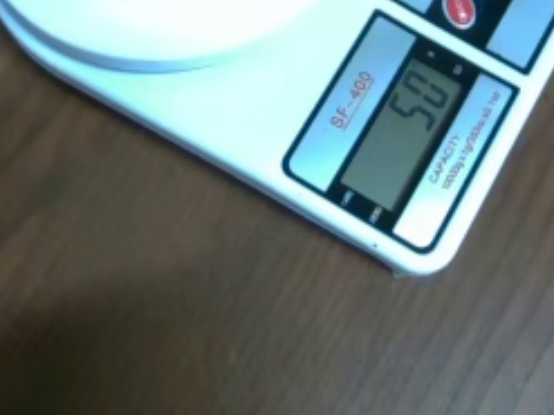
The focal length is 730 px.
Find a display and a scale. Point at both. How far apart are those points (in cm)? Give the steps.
Display: at (422, 99), depth ≈ 24.3 cm
Scale: at (342, 68), depth ≈ 24.7 cm
Offset across the image ≈ 2.9 cm
Depth offset = 24.7 - 24.3 = 0.4 cm
Distance = √(offset across the image² + depth offset²) = √(2.9² + 0.4²) = 2.9 cm
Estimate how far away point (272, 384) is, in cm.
23.4
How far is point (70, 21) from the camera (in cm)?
24.5
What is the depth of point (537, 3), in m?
0.253
